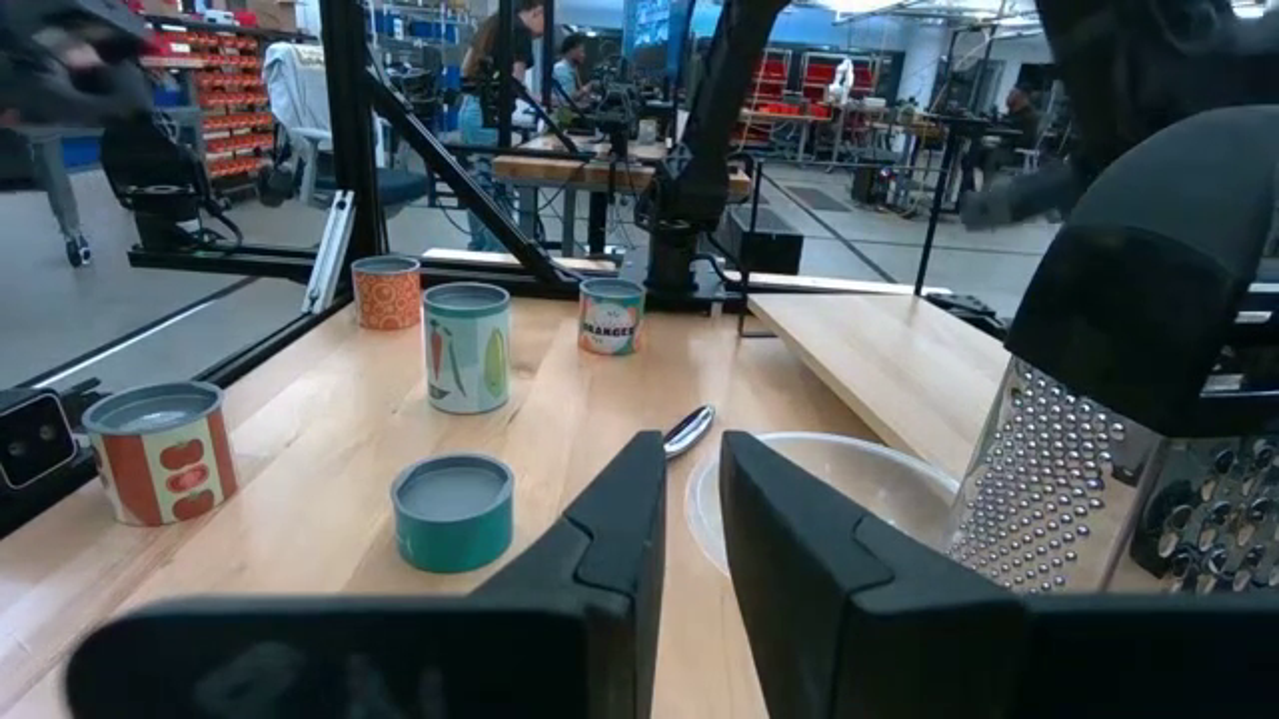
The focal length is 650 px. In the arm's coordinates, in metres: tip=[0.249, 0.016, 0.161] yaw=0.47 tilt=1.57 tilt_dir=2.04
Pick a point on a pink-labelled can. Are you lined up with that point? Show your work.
Pink-labelled can: at (152, 426)
Where the gripper would land, going straight down: below the picture
Error right in the picture ~ -0.258 m
Error up in the picture ~ 0.206 m
Picture right, in the arm's axes = (cos(yaw), sin(yaw)) = (cos(0.47), sin(0.47)) = (0.892, 0.453)
Picture up, in the arm's axes = (-sin(yaw), cos(yaw)) = (-0.453, 0.892)
Move = error right * picture right + error up * picture up = -0.258 * (0.892, 0.453) + 0.206 * (-0.453, 0.892) = (-0.323, 0.067) m
Target = tip + move = (0.249, 0.016) + (-0.323, 0.067) = (-0.074, 0.083) m
Length of the move = sqrt((-0.323)**2 + 0.067**2) = 0.330 m
Lined up (within 0.02 m)? 0.330 >= 0.02, so no
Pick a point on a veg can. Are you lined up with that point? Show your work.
Veg can: at (468, 306)
Where the gripper would land, going straight down: below the picture
Error right in the picture ~ -0.135 m
Error up in the picture ~ 0.384 m
Picture right, in the arm's axes = (cos(yaw), sin(yaw)) = (cos(0.47), sin(0.47)) = (0.892, 0.453)
Picture up, in the arm's axes = (-sin(yaw), cos(yaw)) = (-0.453, 0.892)
Move = error right * picture right + error up * picture up = -0.135 * (0.892, 0.453) + 0.384 * (-0.453, 0.892) = (-0.294, 0.281) m
Target = tip + move = (0.249, 0.016) + (-0.294, 0.281) = (-0.045, 0.297) m
Length of the move = sqrt((-0.294)**2 + 0.281**2) = 0.407 m
Lined up (within 0.02 m)? 0.407 >= 0.02, so no
